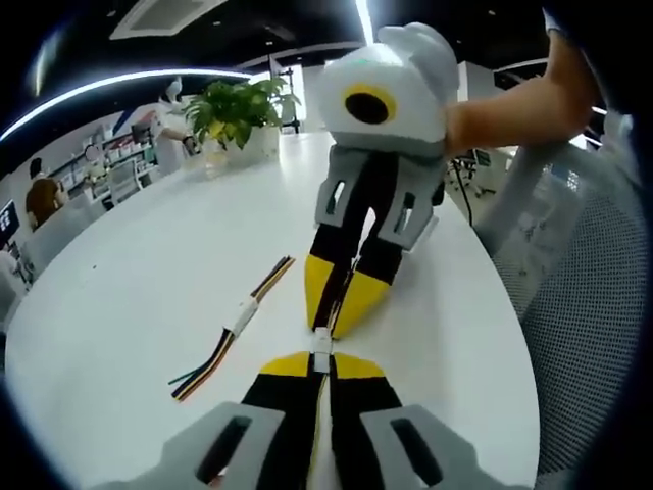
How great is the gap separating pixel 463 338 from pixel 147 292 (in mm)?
303

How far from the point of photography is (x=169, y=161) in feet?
6.33

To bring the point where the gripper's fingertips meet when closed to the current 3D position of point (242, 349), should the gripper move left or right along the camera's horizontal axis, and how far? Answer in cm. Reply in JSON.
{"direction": "left", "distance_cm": 5.4}

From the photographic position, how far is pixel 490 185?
8.442ft

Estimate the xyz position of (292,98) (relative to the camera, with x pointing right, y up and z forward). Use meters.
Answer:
(-0.108, 0.540, 0.599)

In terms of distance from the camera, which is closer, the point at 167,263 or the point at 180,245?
the point at 167,263

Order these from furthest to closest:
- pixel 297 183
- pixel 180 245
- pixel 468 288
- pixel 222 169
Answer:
1. pixel 222 169
2. pixel 297 183
3. pixel 180 245
4. pixel 468 288

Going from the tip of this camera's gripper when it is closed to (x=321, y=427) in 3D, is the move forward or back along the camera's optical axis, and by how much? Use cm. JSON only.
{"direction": "back", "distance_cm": 3.5}

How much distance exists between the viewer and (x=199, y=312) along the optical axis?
158 millimetres

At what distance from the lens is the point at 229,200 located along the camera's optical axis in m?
0.37

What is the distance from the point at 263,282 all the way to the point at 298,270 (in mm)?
34

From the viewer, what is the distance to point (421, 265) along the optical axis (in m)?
0.19

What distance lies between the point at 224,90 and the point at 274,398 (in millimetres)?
740

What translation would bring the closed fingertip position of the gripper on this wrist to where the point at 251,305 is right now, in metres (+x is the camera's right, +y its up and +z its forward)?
(-0.053, 0.011, 0.033)

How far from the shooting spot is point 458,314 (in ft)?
0.46

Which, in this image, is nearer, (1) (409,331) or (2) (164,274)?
(1) (409,331)

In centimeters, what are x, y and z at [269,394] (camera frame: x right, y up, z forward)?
(-1.9, -5.0, 6.4)

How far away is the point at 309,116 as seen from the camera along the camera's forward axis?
461.0 cm

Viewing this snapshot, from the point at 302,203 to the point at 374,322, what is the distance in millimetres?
228

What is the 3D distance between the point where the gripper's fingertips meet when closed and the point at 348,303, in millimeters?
28

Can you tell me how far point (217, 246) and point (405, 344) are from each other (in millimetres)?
227

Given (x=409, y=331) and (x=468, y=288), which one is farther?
(x=468, y=288)

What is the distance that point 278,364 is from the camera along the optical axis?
0.289 feet

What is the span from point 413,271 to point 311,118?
221.06 inches

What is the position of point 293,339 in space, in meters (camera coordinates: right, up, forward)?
(-0.021, -0.058, 0.139)

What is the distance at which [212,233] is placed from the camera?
10.66 inches

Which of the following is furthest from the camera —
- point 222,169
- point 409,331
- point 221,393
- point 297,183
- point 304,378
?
point 222,169
